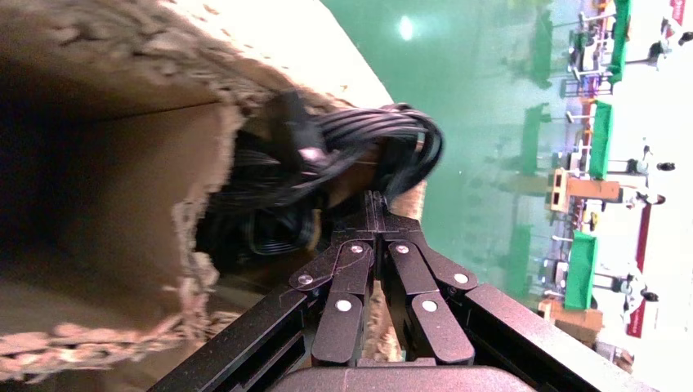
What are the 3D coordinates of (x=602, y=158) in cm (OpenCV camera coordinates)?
(389.0, -62.9, 541.9)

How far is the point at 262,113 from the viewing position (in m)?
0.120

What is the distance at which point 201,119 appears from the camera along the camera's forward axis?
124 millimetres

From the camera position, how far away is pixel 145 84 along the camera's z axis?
4.20 inches

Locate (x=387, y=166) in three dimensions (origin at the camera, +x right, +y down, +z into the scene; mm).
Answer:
(17, -15, 157)

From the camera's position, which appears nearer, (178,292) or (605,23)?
(178,292)

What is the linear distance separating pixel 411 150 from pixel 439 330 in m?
0.087

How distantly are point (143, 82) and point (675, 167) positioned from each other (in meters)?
7.029

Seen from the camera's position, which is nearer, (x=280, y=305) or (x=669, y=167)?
(x=280, y=305)

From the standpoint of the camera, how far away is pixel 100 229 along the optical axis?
0.529 feet

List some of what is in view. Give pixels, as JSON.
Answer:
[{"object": "power supply", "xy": [326, 155]}]

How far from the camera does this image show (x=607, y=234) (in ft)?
18.571

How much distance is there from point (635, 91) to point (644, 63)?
1.304 ft

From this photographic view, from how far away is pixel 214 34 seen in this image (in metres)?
0.092

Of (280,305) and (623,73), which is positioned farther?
(623,73)

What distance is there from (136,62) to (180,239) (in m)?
0.059

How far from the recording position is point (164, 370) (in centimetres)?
12.1

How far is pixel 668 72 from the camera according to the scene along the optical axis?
5116 mm
